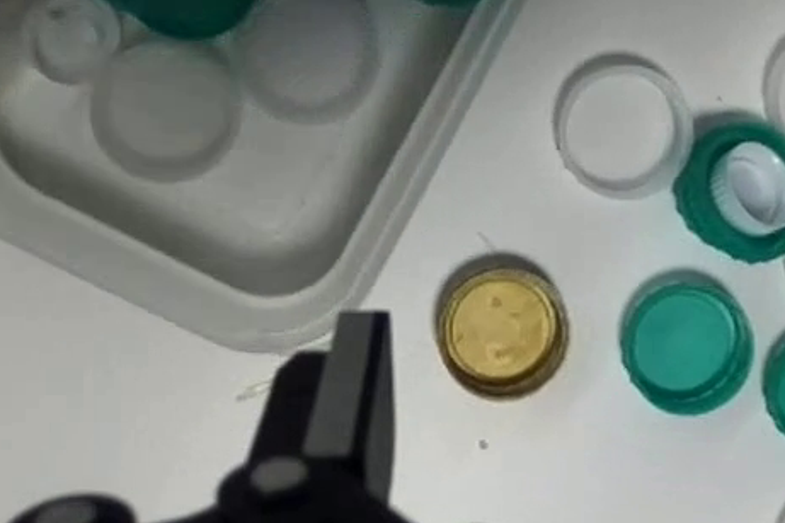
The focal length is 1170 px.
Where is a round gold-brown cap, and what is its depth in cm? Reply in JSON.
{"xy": [503, 334], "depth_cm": 35.2}
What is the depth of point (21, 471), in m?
0.336
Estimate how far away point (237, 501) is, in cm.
11.1
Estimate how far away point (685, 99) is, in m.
0.353
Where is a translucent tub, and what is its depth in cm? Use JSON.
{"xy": [94, 261], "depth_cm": 33.3}
